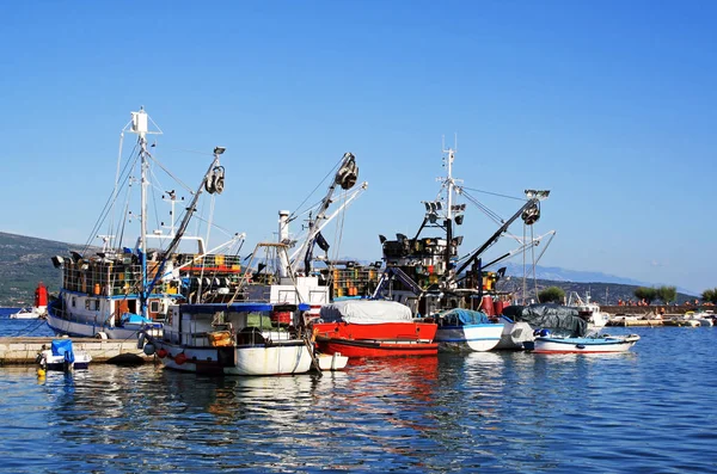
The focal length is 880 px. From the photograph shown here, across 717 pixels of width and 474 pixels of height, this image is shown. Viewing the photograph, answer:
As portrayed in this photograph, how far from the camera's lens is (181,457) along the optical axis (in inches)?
1107

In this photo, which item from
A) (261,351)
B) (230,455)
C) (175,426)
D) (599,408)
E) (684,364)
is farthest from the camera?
(684,364)

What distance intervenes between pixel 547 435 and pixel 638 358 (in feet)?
128

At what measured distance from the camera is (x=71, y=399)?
40625 millimetres

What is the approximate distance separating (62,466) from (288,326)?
25.0 metres

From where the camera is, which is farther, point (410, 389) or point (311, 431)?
point (410, 389)

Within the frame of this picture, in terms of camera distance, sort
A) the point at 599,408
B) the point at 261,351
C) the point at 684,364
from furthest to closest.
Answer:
1. the point at 684,364
2. the point at 261,351
3. the point at 599,408

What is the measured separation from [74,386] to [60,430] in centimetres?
1306

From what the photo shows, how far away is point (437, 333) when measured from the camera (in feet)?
228

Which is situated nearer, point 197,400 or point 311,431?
point 311,431

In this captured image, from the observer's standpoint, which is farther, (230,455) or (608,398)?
(608,398)

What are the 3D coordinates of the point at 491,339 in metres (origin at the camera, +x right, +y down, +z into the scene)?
(10.65, 8.21, 70.19)

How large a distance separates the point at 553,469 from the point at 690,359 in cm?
4703

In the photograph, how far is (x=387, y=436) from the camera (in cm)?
3216

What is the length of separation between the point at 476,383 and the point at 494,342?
21773 mm

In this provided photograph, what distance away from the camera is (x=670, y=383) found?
51094 mm

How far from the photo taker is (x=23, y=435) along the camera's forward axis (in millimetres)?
31906

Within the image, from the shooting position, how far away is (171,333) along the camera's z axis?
180ft

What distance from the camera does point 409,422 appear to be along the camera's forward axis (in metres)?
35.4

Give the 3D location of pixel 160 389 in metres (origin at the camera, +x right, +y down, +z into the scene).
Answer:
(-10.02, 7.75, 44.50)

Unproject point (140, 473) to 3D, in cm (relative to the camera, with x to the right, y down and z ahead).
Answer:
(-651, 707, 2623)

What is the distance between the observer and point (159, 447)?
2981cm

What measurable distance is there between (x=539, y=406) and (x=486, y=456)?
12206 mm
